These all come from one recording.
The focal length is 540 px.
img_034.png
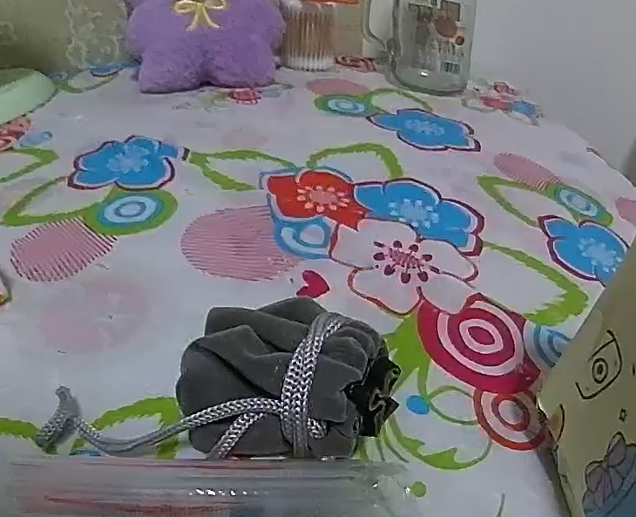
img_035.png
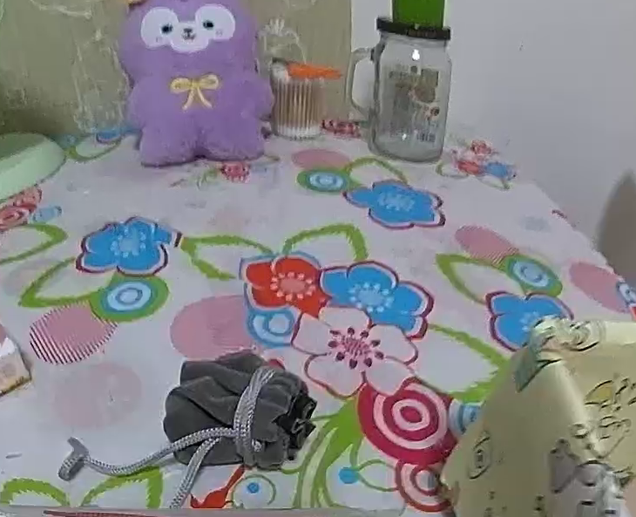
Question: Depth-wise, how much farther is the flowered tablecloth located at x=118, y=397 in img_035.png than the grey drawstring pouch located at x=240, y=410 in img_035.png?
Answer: Depth difference is 4.3 cm.

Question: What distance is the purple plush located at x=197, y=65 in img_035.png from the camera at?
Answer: Looks like 48.1 cm.

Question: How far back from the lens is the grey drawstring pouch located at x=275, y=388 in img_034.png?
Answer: Estimated at 14.0 cm.

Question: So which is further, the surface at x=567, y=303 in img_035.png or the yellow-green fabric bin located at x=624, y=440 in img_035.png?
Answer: That would be the surface at x=567, y=303 in img_035.png.

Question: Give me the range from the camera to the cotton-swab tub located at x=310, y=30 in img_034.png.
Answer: About 50.5 cm.

